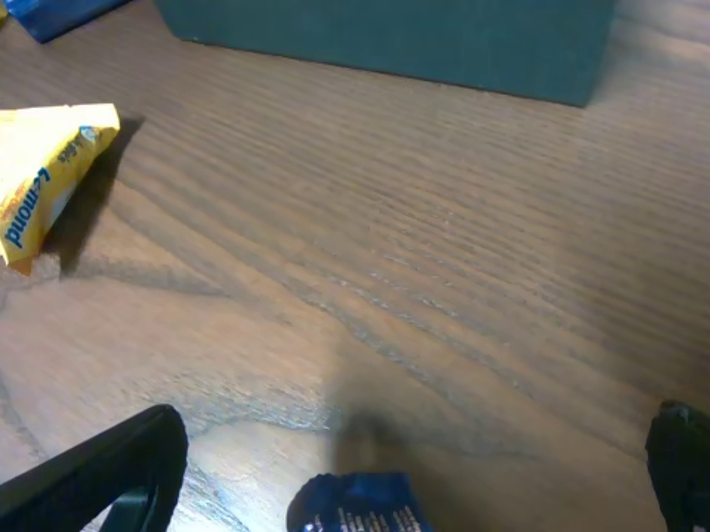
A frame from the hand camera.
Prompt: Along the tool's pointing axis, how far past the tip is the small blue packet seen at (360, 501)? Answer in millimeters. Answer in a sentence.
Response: Along where the gripper points, the separation between its tips and the small blue packet seen at (360, 501) is 12 millimeters.

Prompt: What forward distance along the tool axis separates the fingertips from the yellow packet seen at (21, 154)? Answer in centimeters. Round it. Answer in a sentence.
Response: The approach depth from the fingertips to the yellow packet seen at (21, 154) is about 10 centimeters.

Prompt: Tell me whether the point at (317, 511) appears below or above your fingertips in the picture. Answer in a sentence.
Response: The point at (317, 511) appears below the fingertips in the picture.

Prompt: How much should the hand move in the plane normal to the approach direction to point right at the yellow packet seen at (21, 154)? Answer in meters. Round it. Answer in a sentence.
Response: The in-plane displacement from the gripper axis to the yellow packet seen at (21, 154) amounts to 0.14 meters to the left and 0.04 meters up.

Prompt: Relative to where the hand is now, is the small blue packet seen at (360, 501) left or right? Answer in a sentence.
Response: Compared with the jaws, the small blue packet seen at (360, 501) is off to the left.

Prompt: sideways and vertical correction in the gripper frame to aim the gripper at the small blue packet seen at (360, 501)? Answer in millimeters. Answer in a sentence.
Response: The sideways and vertical offset from the gripper's axis to the small blue packet seen at (360, 501) is 13 millimeters to the left and 32 millimeters down.

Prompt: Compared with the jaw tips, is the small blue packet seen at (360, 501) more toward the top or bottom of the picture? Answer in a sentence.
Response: The small blue packet seen at (360, 501) is closer to the bottom edge than the jaw tips.

